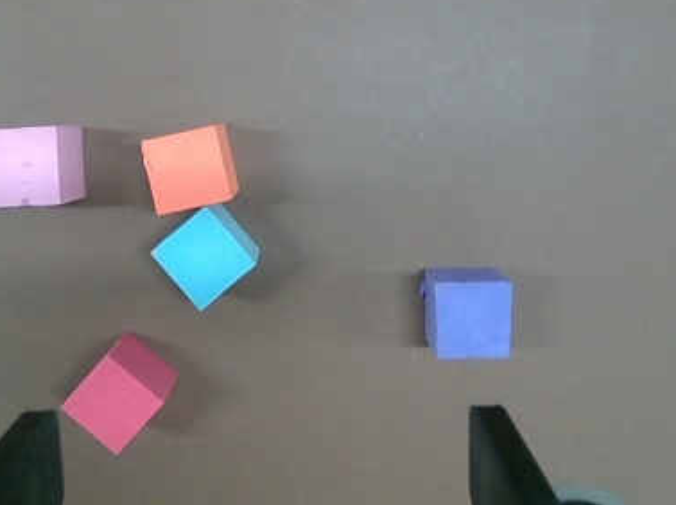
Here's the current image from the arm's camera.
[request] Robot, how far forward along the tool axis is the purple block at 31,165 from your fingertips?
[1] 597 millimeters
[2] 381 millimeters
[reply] 2
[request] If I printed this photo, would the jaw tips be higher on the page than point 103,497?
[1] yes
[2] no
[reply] 1
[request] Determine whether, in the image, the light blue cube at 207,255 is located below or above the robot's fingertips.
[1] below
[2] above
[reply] 2
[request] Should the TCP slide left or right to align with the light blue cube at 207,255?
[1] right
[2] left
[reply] 2
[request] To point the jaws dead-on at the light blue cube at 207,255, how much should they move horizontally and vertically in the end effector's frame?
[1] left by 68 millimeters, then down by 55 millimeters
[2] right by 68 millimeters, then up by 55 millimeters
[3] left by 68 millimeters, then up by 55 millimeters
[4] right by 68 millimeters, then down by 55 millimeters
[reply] 1
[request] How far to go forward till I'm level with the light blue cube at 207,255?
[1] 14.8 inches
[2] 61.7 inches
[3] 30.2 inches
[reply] 1
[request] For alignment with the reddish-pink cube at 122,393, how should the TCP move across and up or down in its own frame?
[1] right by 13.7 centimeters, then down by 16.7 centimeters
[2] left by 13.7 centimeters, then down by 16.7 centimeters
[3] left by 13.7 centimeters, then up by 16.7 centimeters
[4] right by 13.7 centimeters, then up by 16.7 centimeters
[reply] 2
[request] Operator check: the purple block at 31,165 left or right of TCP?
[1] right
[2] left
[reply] 2
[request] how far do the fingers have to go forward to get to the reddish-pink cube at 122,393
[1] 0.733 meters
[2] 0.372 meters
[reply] 2
